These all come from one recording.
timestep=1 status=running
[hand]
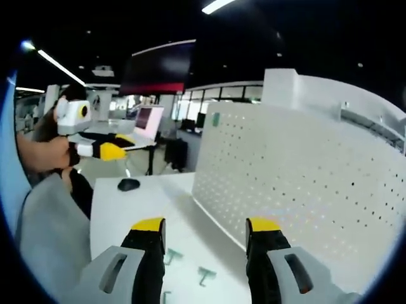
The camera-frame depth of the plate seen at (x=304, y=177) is 0.197 m.
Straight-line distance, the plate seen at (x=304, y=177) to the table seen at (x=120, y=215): 0.484 m.
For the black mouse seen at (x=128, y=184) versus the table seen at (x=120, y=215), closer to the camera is the table.
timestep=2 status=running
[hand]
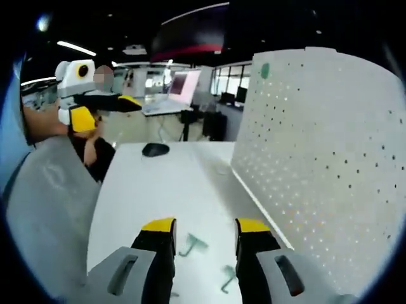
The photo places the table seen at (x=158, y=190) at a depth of 0.307 m.
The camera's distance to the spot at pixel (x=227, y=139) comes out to 2.547 m.
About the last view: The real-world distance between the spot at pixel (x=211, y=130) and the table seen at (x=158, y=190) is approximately 2.442 m.
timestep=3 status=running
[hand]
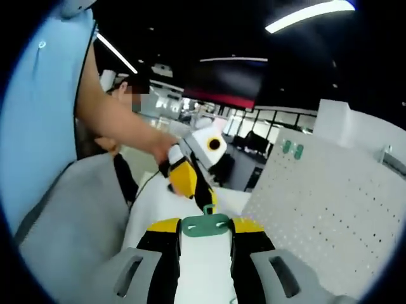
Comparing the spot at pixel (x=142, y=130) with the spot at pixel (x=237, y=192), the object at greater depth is the spot at pixel (x=237, y=192).
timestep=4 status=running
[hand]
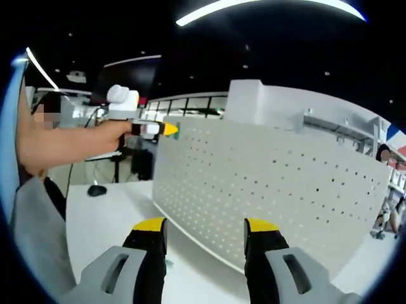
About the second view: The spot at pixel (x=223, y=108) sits 2.527 m from the camera.
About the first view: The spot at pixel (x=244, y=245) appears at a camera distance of 0.303 m.
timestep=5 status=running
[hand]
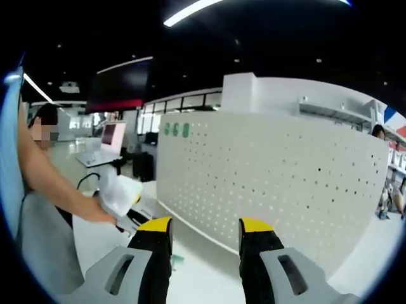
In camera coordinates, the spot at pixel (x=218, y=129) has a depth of 0.327 m.
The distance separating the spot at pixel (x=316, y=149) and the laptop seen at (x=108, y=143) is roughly 1.099 m.
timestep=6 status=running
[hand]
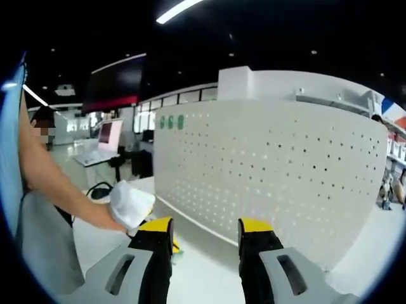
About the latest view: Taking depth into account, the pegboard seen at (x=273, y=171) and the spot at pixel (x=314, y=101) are 2.276 m apart.
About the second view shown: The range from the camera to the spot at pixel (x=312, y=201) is 0.166 m.
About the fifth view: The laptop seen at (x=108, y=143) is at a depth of 0.798 m.
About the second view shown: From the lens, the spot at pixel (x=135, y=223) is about 0.212 m away.
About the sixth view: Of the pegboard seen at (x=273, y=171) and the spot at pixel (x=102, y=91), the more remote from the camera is the spot at pixel (x=102, y=91).
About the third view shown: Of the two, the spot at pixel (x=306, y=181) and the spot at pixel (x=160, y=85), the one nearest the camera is the spot at pixel (x=306, y=181).
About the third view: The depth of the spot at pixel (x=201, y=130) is 0.240 m.
